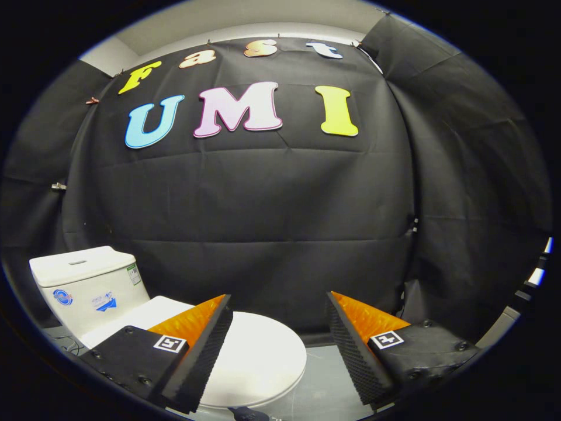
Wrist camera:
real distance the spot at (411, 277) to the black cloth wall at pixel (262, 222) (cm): 75.4
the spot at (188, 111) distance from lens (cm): 67.4
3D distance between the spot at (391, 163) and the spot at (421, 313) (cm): 80.3
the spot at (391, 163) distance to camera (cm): 69.6
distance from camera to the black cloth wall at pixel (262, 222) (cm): 67.9
